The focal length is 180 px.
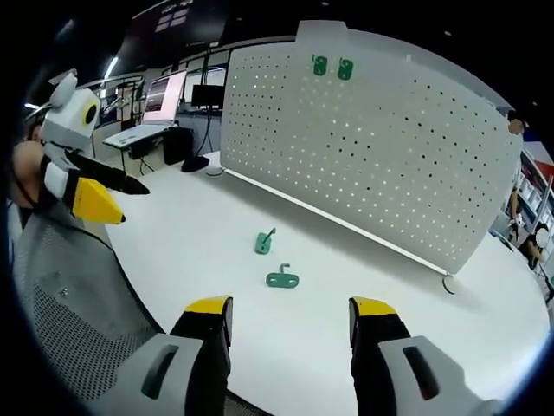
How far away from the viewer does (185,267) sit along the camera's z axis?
0.23 m

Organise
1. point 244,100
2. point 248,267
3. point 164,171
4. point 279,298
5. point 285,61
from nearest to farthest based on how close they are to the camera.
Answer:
point 279,298 < point 248,267 < point 285,61 < point 244,100 < point 164,171

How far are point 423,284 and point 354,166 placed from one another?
278mm

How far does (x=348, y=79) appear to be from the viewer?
25.6cm

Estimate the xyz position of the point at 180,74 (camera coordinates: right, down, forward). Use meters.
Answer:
(-0.429, -0.554, 0.476)

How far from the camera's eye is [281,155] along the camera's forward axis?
406 millimetres

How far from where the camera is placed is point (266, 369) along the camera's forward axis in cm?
14.3

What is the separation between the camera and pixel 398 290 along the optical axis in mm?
257

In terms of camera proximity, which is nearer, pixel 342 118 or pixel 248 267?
pixel 248 267

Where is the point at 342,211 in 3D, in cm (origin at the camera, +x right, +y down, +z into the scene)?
(11.7, -0.2, 38.3)

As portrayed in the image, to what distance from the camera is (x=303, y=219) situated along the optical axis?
1.277ft

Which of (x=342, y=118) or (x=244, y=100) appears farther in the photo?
(x=244, y=100)

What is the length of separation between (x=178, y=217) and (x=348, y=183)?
1.144 feet

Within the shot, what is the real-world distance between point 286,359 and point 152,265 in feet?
0.76

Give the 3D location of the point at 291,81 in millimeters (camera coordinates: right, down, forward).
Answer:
(7, -275, 311)

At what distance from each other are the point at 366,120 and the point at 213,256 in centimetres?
34.9

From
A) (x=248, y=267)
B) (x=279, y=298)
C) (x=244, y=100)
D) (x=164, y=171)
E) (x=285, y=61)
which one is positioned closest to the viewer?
(x=279, y=298)

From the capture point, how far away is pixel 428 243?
0.30 m

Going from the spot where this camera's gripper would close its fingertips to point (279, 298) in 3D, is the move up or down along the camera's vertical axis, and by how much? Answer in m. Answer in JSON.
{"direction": "down", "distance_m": 0.060}

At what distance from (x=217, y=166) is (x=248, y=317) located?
18.85 inches

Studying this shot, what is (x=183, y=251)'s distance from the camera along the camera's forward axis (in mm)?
258

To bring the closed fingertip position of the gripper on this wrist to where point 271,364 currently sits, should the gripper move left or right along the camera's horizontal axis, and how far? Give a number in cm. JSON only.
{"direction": "left", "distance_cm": 2.9}

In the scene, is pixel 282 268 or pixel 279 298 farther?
pixel 282 268

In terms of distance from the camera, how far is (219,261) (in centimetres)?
26.0

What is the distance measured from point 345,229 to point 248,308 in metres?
0.27

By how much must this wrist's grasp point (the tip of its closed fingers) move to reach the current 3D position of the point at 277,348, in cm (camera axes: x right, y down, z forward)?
(-2.3, 10.0, 4.0)

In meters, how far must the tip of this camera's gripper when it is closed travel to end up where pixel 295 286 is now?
0.12
